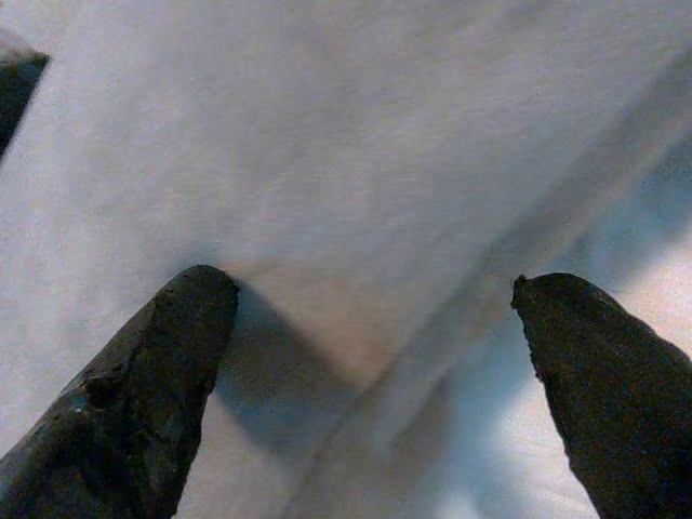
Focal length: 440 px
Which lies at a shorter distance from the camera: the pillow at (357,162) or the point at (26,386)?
The pillow at (357,162)

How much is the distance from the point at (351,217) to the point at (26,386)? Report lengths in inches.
4.0 inches

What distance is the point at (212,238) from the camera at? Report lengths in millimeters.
102 millimeters

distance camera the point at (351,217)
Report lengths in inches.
3.6 inches

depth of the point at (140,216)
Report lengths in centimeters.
10.7 centimeters

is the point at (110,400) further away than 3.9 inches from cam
No

